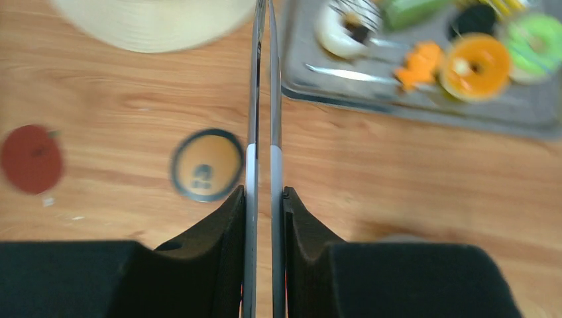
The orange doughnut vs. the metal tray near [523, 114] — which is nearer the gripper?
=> The orange doughnut
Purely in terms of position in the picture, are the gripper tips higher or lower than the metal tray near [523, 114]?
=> Lower
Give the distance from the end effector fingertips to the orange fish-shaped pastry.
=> 269 mm
